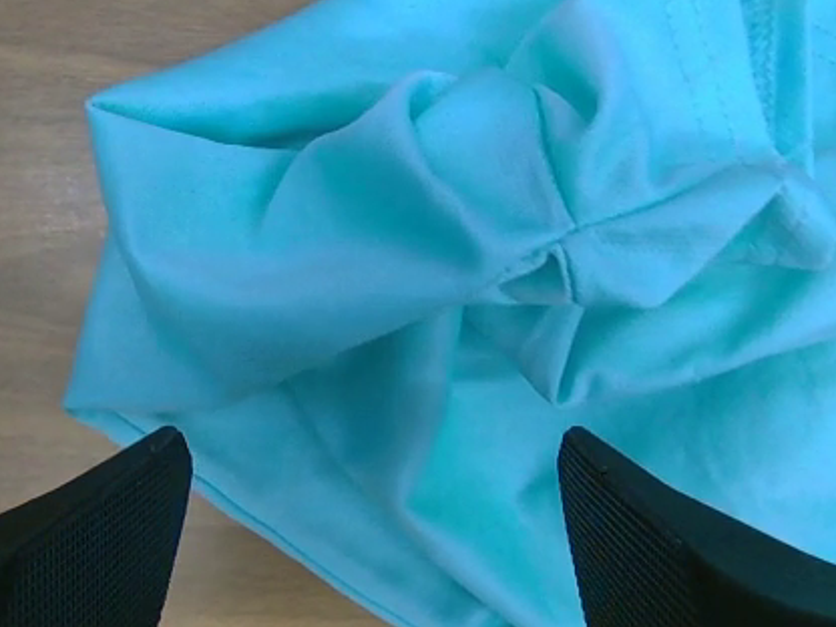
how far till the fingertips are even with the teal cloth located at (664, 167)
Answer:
Approx. 1.9 in.
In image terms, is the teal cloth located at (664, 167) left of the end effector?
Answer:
no
